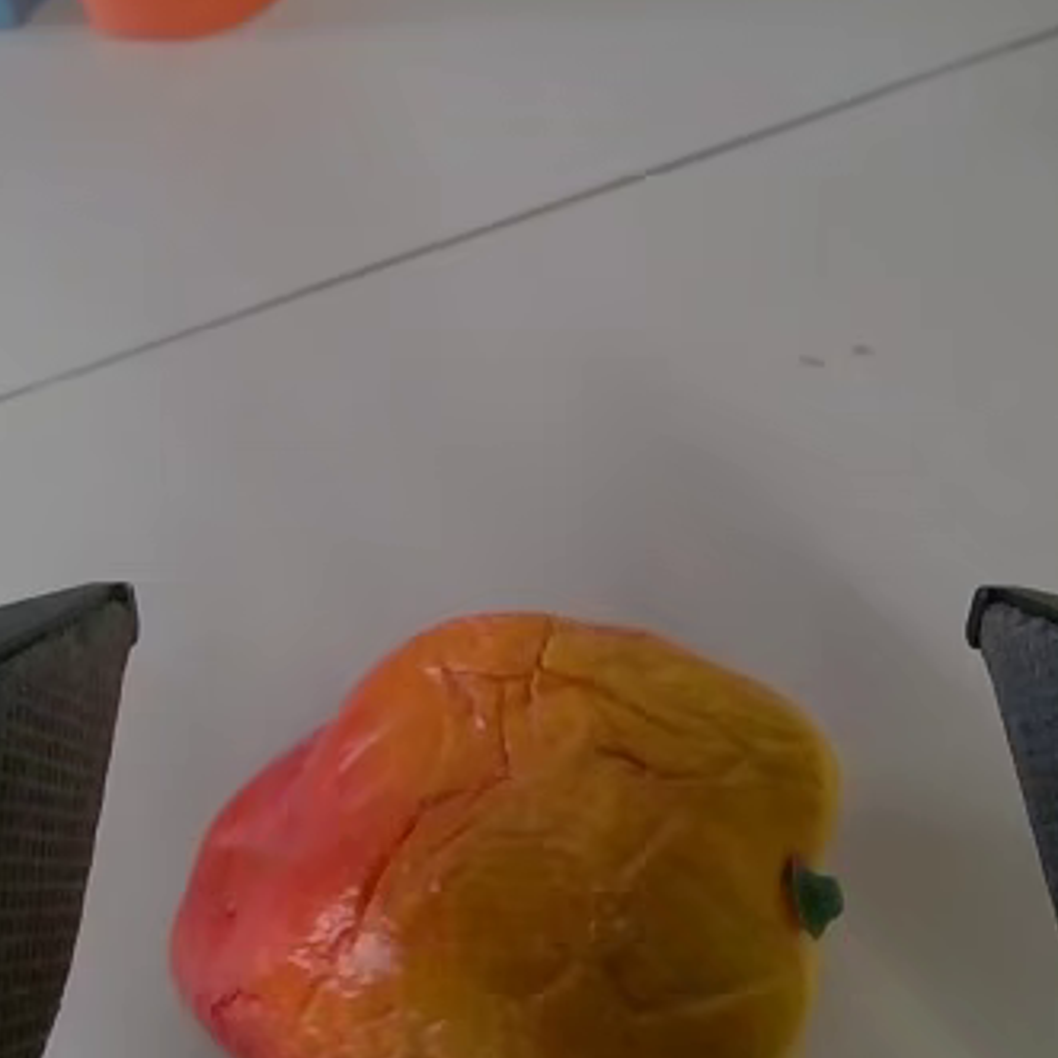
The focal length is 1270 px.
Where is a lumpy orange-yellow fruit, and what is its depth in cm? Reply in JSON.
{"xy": [509, 918], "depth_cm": 10.5}
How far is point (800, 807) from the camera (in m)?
0.12
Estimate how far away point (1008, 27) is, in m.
0.24
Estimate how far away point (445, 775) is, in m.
0.12
